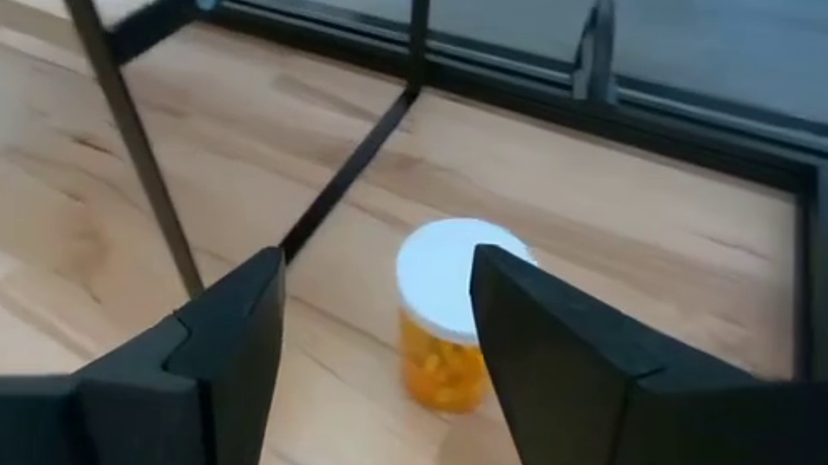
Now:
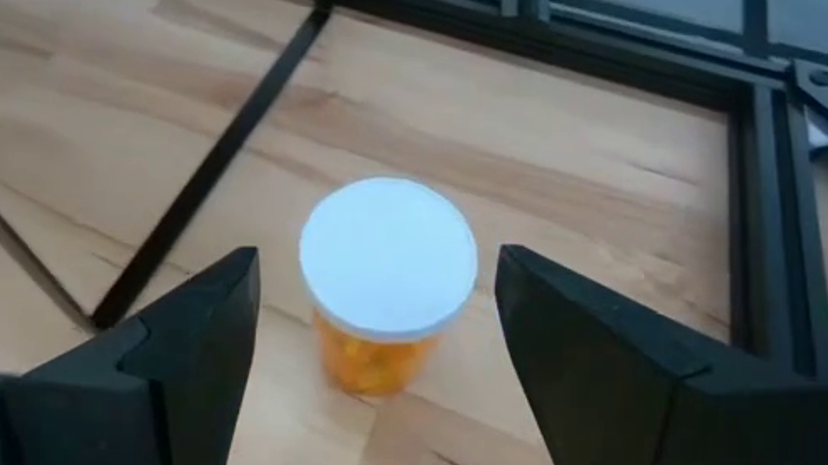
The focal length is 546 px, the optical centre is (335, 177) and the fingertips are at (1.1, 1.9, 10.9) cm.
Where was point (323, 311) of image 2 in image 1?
[407, 333]
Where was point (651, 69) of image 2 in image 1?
[718, 150]
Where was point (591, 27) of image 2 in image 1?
[655, 110]
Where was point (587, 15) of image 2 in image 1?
[653, 100]
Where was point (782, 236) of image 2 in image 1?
out of view
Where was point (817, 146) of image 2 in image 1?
out of view
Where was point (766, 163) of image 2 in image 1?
out of view
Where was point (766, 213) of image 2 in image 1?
out of view
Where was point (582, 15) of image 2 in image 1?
[648, 100]
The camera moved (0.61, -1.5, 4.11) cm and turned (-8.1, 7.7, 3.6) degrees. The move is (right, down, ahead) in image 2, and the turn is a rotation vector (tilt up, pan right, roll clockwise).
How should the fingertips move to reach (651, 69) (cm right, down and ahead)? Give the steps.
Same point in image 1: (718, 150)
Lens distortion: small
Without the rotation = (718, 150) rotated by (8.1, -7.7, -3.6) degrees = (619, 56)
Disparity in x = 619 - 651 = -32 px
Pixels from centre = 619 - 335 = 284 px
Depth = (focal length · move right - pixels from centre · move ahead) / disparity = (546 · 0.61 - 284 · 4.11) / (-32) = (333.06 - 1167.24) / (-32) = -834.18 / (-32) = 26.1 cm
Right of the camera ≈ 15.2 cm
Down from the camera ≈ -5.3 cm
Offset = (right, down, depth) - fingertips = (15.2, -5.3, 26.1) - (1.1, 1.9, 10.9) = (14.1, -7.2, 15.2) cm
If I closed now, would that point be between the fingertips? no
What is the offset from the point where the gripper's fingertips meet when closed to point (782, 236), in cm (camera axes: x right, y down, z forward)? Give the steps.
Same point in image 1: out of view, so can't triangulate
Estimated depth ≈ 20.4 cm
Right of the camera ≈ 16.9 cm
Down from the camera ≈ 2.2 cm
Offset = (right, down, depth) - fingertips = (16.9, 2.2, 20.4) - (1.1, 1.9, 10.9) = (15.8, 0.3, 9.5) cm
If I closed now, would that point be between the fingertips? no
